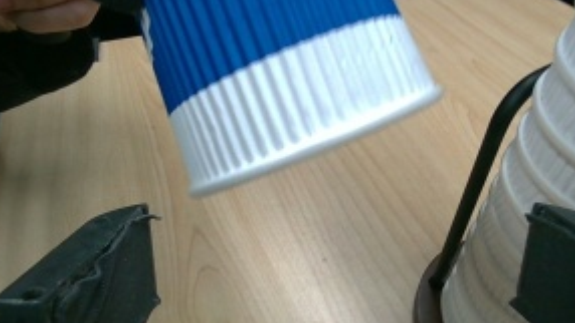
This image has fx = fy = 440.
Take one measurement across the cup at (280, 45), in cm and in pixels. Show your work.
Real size ≈ 6.1 cm
Edge pixels: (159, 81), (397, 12)
Size in the image = sqrt((397 - 159)^2 + (81 - 12)^2) = 248 px
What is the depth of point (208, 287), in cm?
24.0
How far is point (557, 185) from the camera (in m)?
0.13
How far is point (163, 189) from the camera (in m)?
0.29
